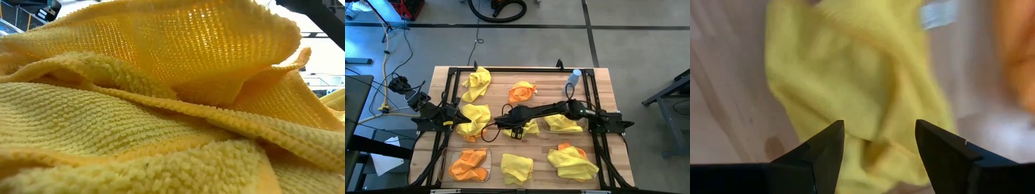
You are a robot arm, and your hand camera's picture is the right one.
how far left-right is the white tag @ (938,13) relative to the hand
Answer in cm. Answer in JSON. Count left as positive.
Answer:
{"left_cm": -5.5}
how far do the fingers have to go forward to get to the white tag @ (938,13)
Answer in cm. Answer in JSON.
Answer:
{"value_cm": 7.8}
